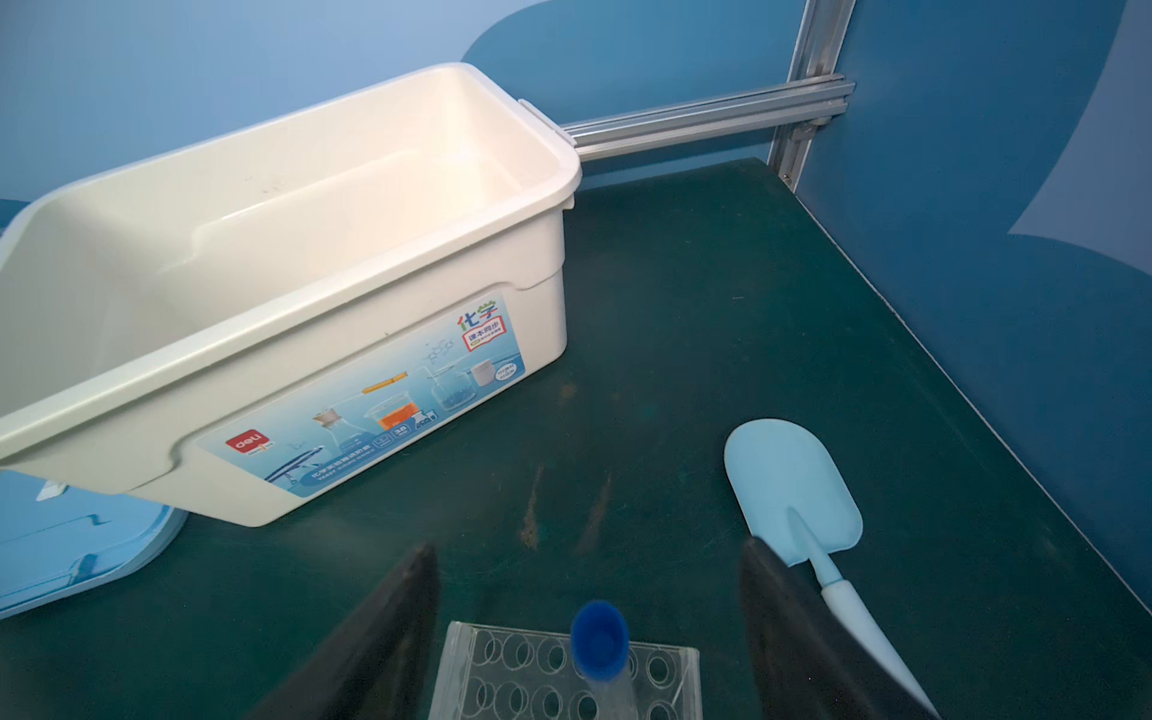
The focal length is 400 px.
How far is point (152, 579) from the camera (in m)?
0.284
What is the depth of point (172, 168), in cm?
30.2
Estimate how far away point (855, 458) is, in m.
0.290
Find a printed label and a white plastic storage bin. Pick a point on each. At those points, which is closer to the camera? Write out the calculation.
Printed label: pixel (357, 413), depth: about 26.3 cm
White plastic storage bin: pixel (270, 386), depth: about 21.5 cm
Compare the depths: 21.5 < 26.3
Closer: white plastic storage bin
